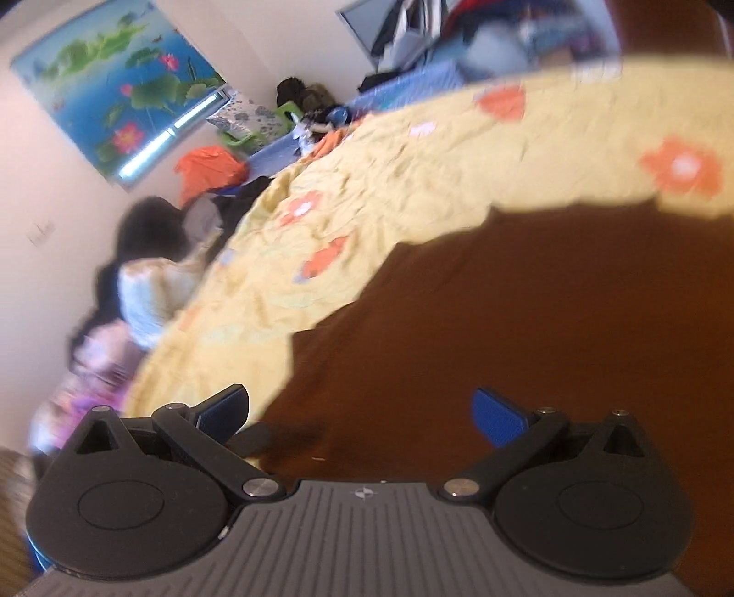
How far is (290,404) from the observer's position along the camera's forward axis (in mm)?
301

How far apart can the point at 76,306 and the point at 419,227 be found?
7.123 feet

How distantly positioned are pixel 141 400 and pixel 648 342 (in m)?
0.64

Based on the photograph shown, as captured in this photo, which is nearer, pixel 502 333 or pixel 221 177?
pixel 502 333

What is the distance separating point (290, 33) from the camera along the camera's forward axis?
6.805 ft

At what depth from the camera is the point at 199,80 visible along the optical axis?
6.425ft

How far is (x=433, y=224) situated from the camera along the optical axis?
353 mm

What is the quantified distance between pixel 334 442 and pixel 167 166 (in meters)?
2.36

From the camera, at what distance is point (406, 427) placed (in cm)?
22.3

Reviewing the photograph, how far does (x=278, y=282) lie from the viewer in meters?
0.47

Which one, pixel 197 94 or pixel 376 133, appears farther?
pixel 197 94

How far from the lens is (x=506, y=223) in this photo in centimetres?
28.1

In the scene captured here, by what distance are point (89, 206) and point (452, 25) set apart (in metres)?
2.35

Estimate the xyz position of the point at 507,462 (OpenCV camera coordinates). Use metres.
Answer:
(0.032, 0.034, 0.065)

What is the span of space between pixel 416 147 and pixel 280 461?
469mm

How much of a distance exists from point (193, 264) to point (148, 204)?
35.3cm

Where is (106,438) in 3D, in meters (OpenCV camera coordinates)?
(-0.071, 0.036, 0.069)

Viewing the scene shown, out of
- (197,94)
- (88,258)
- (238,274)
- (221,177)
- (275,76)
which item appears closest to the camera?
(238,274)

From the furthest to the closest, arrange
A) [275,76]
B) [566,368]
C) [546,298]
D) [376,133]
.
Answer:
[275,76] > [376,133] > [546,298] > [566,368]

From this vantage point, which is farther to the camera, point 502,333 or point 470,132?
point 470,132

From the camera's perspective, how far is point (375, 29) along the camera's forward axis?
1.87 meters

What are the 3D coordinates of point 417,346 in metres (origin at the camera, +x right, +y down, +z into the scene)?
(0.042, 0.030, 0.261)

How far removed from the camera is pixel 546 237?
24.7 cm
